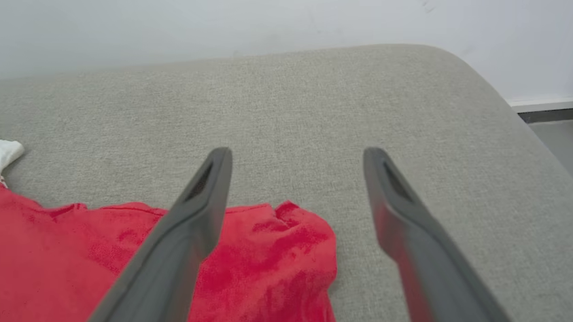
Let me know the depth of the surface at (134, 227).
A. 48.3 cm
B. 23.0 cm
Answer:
B. 23.0 cm
